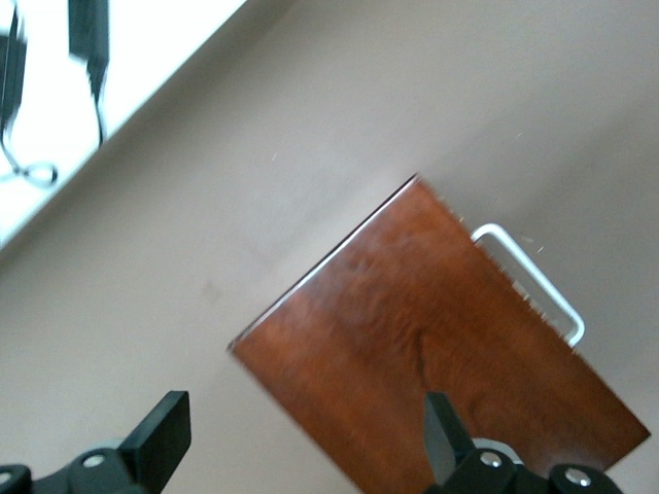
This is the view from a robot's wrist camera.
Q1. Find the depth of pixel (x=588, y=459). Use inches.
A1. 15.3 inches.

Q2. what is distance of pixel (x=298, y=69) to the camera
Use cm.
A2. 57.9 centimetres.

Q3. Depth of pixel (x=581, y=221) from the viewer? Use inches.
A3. 22.4 inches.

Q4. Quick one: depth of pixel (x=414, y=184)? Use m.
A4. 0.378 metres.

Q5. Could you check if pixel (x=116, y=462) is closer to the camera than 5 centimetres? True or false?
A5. False.

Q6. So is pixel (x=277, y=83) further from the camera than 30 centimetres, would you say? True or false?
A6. True.

